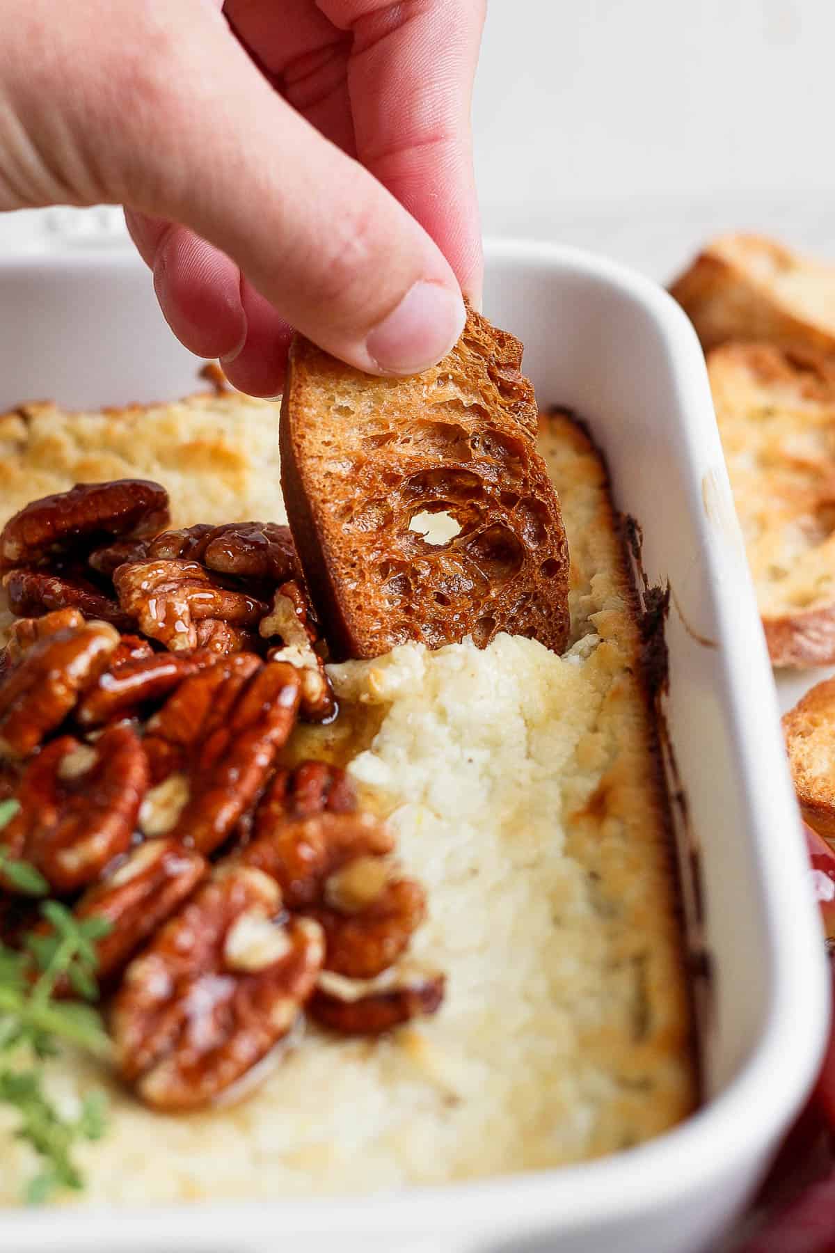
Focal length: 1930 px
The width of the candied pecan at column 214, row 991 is two centimetres.
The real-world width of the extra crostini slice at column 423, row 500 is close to four centimetres.
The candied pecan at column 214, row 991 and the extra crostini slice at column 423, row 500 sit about nine centimetres from each other.
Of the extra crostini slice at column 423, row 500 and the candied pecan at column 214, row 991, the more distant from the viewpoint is the extra crostini slice.
